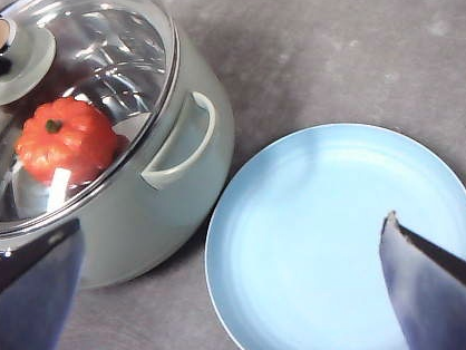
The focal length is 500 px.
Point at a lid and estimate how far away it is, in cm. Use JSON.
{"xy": [114, 52], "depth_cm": 47.5}
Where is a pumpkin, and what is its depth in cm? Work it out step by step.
Pixel: (69, 135)
Opposite edges: (33, 176), (99, 110)
Span in the image = √((99 - 33)² + (176 - 110)²) = 93 px
Real span ≈ 7.5 cm
Depth = focal length · real span / span in the image = 500 · 7.5 / 93 = 40.3 cm
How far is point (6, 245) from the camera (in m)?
0.34
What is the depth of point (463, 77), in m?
0.42
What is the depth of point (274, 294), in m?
0.39
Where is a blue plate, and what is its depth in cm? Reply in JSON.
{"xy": [297, 285], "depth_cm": 38.2}
